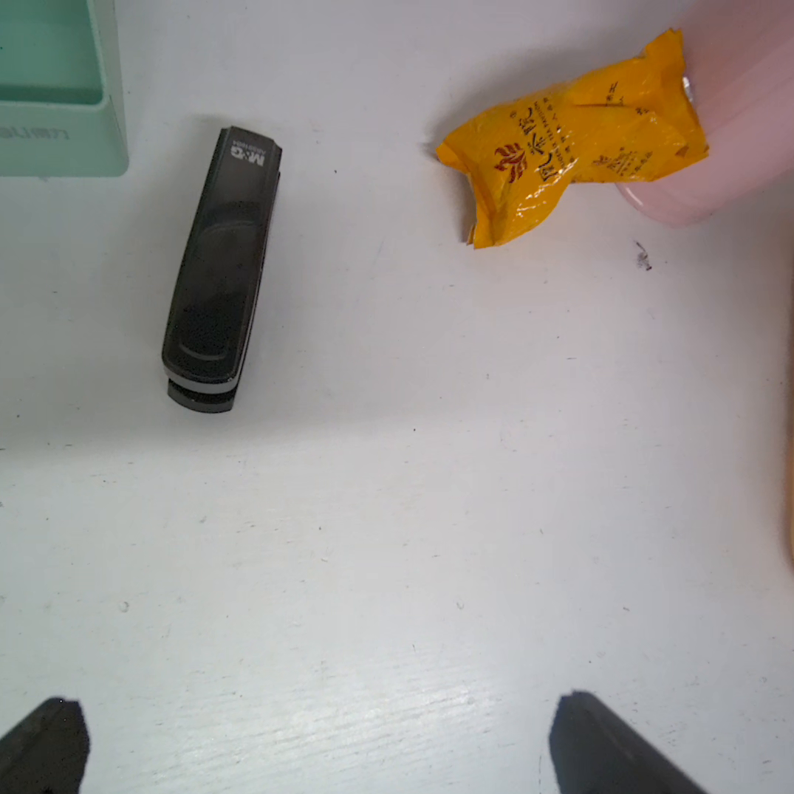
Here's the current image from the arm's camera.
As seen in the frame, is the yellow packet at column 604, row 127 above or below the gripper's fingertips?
Above.
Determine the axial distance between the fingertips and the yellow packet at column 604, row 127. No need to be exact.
19cm forward.
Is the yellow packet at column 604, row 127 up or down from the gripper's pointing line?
Up.
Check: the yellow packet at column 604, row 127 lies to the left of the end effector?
no
